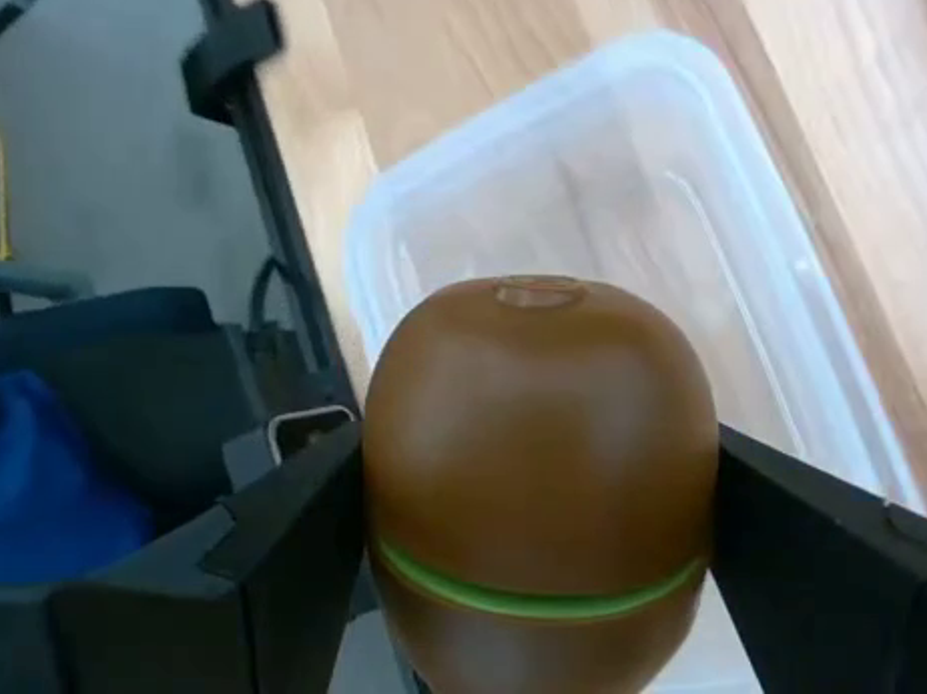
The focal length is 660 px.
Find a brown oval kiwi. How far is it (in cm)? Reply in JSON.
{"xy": [540, 454], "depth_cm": 8.0}
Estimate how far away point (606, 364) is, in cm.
8.3
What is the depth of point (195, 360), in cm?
67.8
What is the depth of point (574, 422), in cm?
8.0
